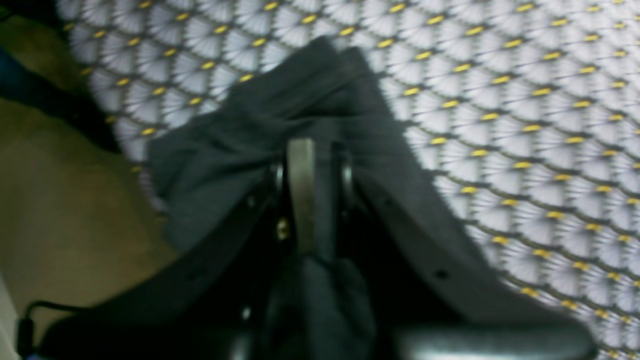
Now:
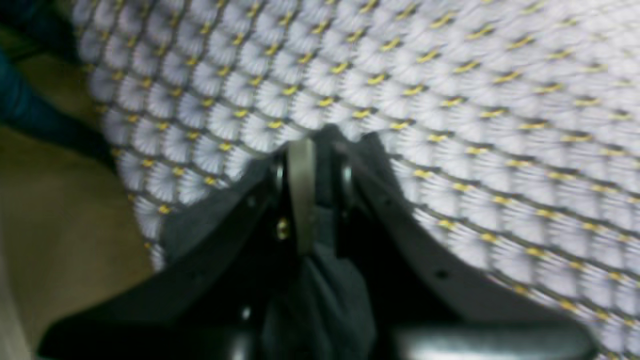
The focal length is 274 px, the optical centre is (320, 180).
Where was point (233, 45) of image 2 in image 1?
out of view
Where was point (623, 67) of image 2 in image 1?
out of view
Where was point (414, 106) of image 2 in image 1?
[403, 23]
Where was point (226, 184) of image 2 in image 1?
[212, 103]
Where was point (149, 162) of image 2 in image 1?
[128, 82]
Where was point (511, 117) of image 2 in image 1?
[495, 35]
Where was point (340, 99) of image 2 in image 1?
[328, 15]
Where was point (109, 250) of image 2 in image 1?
[84, 218]
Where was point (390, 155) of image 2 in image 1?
[379, 73]
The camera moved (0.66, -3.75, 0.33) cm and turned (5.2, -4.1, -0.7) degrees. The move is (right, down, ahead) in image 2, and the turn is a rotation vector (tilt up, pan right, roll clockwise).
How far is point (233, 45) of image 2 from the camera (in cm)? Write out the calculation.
In image 1: out of view, so can't triangulate
Depth ≈ 19.6 cm
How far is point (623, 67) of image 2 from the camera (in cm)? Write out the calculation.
In image 1: out of view, so can't triangulate
Depth ≈ 17.6 cm
